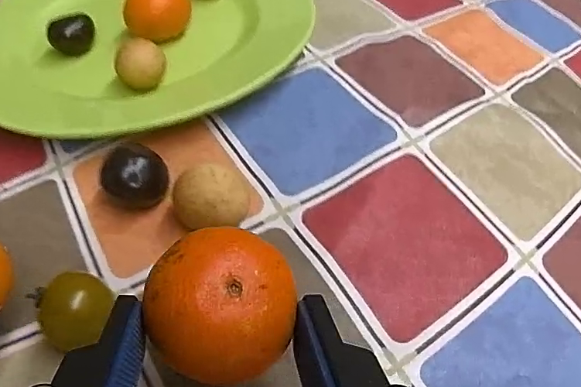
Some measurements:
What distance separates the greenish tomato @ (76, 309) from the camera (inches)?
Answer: 5.7 in
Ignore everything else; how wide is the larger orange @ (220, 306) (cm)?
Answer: 3.8 cm
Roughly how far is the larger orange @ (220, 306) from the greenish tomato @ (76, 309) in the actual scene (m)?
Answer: 0.060 m
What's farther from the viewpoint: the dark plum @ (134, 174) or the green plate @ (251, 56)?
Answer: the green plate
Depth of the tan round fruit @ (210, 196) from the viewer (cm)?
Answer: 17.3 cm
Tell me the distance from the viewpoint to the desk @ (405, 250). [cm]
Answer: 17.6 cm
